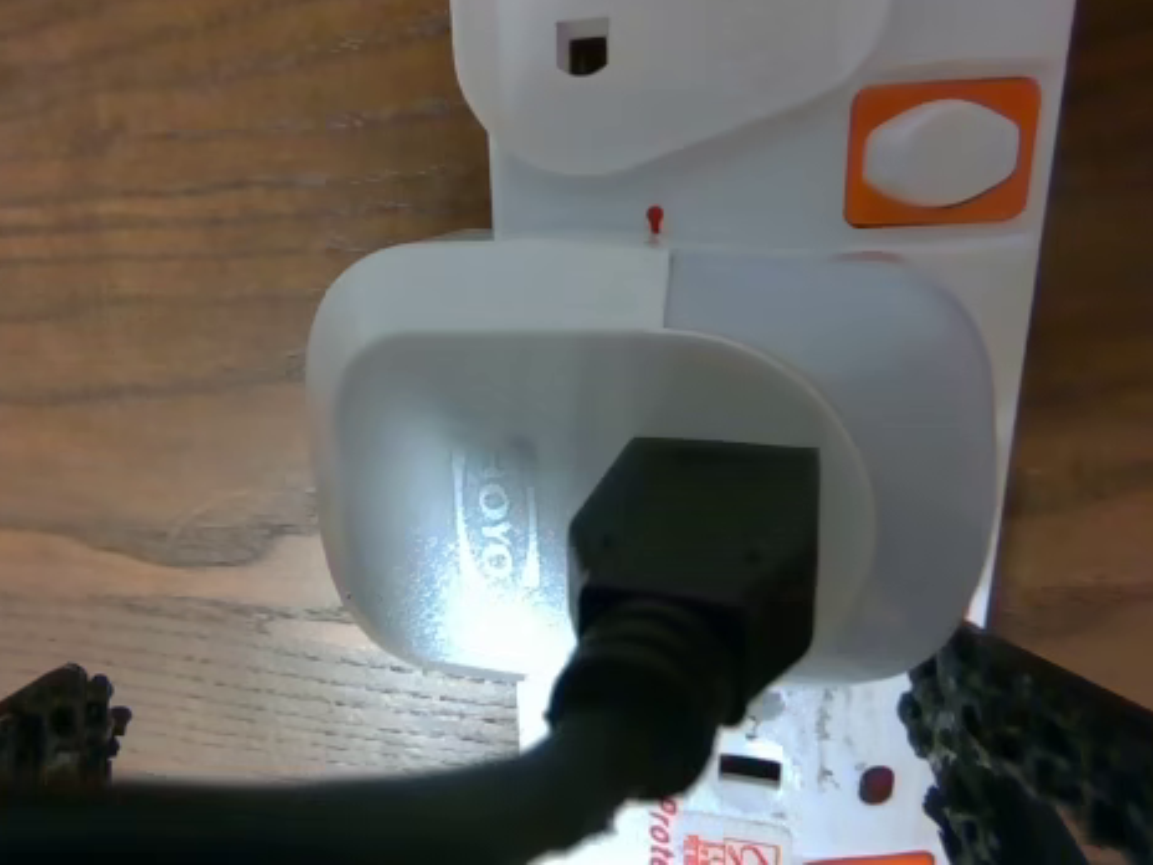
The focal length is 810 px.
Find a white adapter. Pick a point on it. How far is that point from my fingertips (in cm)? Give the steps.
Where the fingertips would meet: at (475, 709), depth ~ 9.5 cm
White adapter: at (746, 279), depth ~ 7.3 cm
Ahead = object depth - fingertip depth = 7.3 - 9.5 = -2.2 cm
Right of the fingertips ~ 2.5 cm
Down from the fingertips ~ -4.7 cm
Total distance = sqrt(ahead**2 + right**2 + down**2) = sqrt((-2.2)**2 + 2.5**2 + (-4.7)**2) = 5.8 cm
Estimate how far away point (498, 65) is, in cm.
9.5
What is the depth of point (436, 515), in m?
0.083
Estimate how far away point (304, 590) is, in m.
0.164
